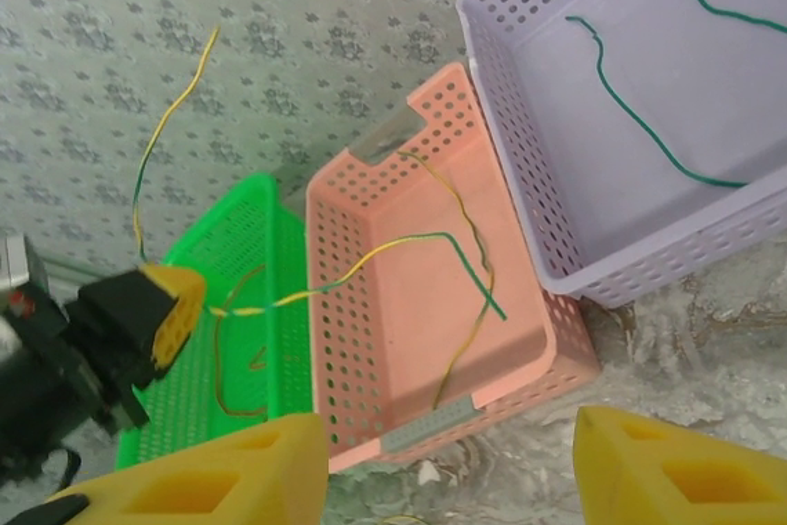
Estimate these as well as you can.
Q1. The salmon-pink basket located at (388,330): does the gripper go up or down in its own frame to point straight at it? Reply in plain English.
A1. For pointing at the salmon-pink basket located at (388,330), the required vertical shift in the gripper frame is down.

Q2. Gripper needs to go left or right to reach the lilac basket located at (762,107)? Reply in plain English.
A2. To reach the lilac basket located at (762,107), the hand has to go right.

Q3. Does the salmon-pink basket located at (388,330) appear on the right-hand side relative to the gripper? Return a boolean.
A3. False

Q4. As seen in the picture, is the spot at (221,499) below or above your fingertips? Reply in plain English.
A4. The spot at (221,499) appears below the fingertips in the picture.

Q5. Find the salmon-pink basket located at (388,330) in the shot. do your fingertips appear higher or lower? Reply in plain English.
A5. In the shot, the fingertips appear lower than the salmon-pink basket located at (388,330).

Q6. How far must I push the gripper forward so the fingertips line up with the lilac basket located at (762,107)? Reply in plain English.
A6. The fingertips would draw level with the lilac basket located at (762,107) after a forward move of 29.6 cm.

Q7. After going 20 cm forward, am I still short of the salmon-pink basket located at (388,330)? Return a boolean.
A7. True

